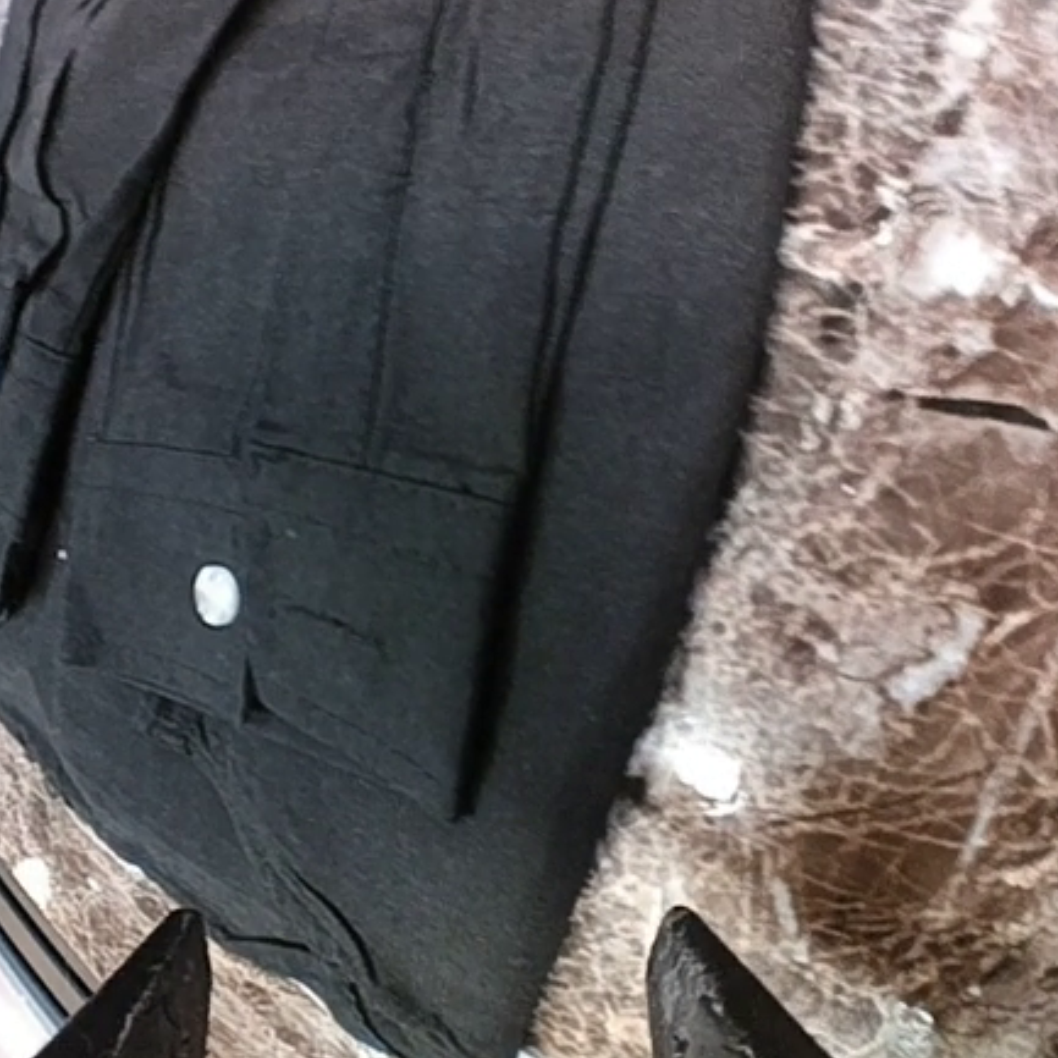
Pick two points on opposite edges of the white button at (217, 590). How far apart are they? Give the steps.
Physical size ≈ 1.2 cm
Opposite edges: (217, 565), (217, 626)
Size in pixels = 626 − 565 = 61 px
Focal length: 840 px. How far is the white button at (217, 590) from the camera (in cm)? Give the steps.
Depth = focal length × physical size ÷ size in pixels = 840 × 1.2 ÷ 61 = 16.5 cm
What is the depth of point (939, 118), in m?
0.083
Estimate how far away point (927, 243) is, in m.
0.086
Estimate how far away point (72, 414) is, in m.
0.194
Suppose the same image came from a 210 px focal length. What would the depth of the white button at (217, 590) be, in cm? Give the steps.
Depth = focal length × physical size ÷ size in pixels = 210 × 1.2 ÷ 61 = 4.1 cm
